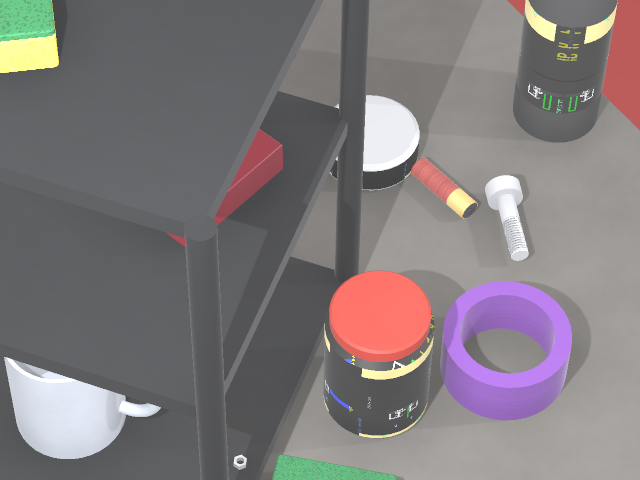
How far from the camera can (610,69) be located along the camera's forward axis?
2.853 meters

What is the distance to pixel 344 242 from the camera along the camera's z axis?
177.8cm

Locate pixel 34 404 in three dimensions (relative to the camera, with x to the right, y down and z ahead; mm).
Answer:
(-216, 125, 1663)

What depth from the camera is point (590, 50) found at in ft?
6.048

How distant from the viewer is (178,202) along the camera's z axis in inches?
52.98

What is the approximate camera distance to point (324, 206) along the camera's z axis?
189.1cm

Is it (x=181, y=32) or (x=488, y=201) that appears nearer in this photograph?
(x=181, y=32)

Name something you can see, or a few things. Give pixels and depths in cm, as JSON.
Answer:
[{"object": "bolt", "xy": [507, 203], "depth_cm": 186.6}]

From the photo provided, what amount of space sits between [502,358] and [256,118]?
0.485m

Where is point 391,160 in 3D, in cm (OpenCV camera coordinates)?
(6.1, -6.8, 187.7)

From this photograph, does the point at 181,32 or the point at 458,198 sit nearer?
the point at 181,32

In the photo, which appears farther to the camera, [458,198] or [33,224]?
[458,198]

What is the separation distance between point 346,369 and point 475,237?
9.60 inches

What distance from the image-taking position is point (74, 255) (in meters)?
1.579

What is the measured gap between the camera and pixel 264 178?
5.290 feet

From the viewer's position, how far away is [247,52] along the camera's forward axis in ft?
4.657

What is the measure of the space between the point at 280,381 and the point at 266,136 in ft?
0.804

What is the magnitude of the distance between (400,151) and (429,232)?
7.4 cm
